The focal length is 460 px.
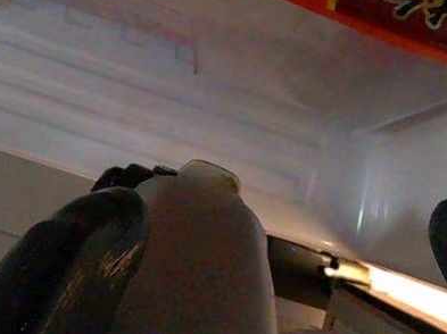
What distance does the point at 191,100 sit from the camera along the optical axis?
1.214 feet

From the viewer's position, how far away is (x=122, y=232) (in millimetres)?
90

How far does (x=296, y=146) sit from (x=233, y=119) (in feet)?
0.19

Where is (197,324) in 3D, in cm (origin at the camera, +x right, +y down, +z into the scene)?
(-0.6, 3.4, 10.0)

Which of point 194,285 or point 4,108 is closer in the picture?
point 194,285

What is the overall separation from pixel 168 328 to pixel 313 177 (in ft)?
1.01

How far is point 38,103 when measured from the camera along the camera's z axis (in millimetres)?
380

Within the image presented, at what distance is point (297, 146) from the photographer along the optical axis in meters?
0.38

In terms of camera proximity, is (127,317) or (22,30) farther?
(22,30)

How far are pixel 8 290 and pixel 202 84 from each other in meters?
0.32

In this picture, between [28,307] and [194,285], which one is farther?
[194,285]

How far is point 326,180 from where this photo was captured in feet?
1.28

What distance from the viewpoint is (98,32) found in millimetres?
363

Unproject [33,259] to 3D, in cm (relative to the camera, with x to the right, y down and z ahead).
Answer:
(-2.7, 1.3, 6.8)

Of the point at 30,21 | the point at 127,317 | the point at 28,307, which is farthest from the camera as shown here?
the point at 30,21

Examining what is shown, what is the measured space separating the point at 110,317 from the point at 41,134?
33.6 cm

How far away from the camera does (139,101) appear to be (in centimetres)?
37.1

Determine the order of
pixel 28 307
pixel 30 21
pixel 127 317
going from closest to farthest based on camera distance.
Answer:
1. pixel 28 307
2. pixel 127 317
3. pixel 30 21

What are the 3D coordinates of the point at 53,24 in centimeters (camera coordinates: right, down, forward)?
(-13.1, -11.1, 36.2)

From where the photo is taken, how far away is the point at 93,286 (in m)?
0.08

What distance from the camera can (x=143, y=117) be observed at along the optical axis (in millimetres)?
374

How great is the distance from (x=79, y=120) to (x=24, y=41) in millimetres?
73

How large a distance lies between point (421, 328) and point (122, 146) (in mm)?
270
